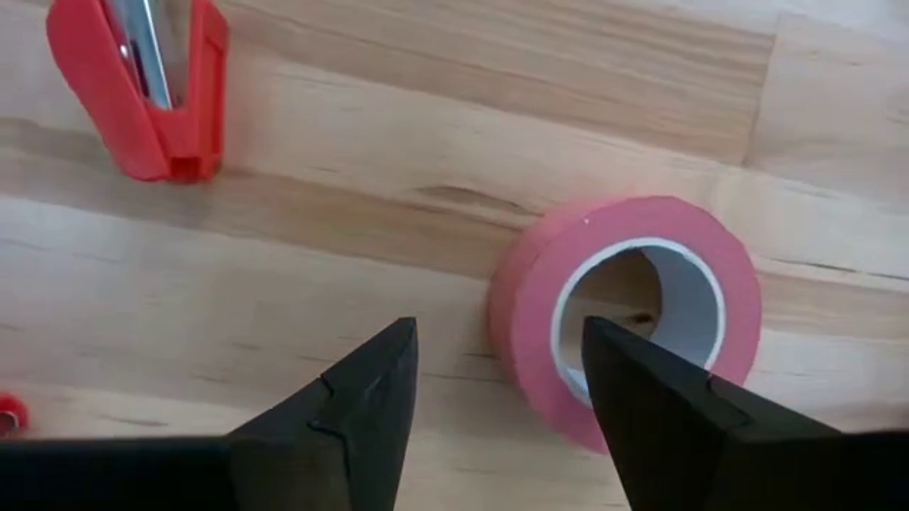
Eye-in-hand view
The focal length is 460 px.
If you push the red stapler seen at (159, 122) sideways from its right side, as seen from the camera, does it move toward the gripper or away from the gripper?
away from the gripper
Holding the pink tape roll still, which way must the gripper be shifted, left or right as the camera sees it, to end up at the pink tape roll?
right
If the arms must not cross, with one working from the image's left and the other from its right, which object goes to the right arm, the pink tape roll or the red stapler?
the pink tape roll
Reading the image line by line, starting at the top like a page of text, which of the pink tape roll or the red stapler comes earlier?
the red stapler
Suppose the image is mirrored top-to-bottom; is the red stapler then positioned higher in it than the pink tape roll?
no
